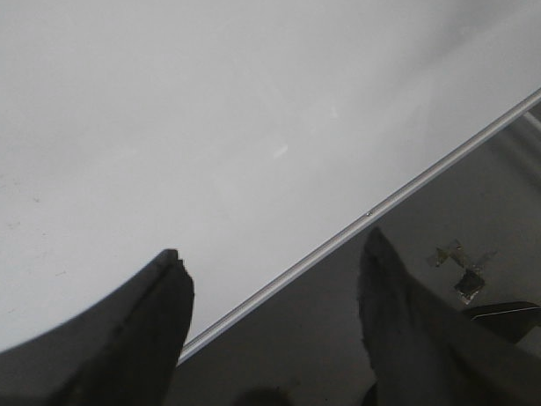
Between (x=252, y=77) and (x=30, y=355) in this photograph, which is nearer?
(x=30, y=355)

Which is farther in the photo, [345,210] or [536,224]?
[536,224]

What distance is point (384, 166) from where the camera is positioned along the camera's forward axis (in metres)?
0.46

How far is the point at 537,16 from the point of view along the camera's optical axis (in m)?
0.44

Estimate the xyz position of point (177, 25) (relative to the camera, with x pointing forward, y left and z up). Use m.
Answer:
(0.300, 0.065, 0.124)

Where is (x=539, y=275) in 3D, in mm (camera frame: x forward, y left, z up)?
(1101, -679, -181)

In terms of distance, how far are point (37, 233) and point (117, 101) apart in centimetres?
11.9

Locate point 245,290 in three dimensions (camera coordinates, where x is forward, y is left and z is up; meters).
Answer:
(0.459, 0.026, -0.091)

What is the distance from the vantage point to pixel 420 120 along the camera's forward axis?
1.455ft

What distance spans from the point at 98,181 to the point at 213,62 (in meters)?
0.12

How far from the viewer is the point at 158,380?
0.10m

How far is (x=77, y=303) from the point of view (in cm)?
37.8

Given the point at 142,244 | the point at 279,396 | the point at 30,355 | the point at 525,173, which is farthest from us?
the point at 525,173

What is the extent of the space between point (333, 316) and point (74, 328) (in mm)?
1109

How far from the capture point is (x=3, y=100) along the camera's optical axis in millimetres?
279

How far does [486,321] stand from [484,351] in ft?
3.35

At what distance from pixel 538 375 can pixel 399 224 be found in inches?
45.76

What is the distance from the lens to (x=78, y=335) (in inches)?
3.09

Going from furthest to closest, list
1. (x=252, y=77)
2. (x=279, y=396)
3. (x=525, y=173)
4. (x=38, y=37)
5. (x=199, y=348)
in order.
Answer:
(x=525, y=173)
(x=279, y=396)
(x=199, y=348)
(x=252, y=77)
(x=38, y=37)

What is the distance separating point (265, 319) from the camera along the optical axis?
115.9 centimetres

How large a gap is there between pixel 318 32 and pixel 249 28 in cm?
6.0

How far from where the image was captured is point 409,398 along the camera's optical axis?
0.09 m

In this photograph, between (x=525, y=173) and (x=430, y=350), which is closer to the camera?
(x=430, y=350)
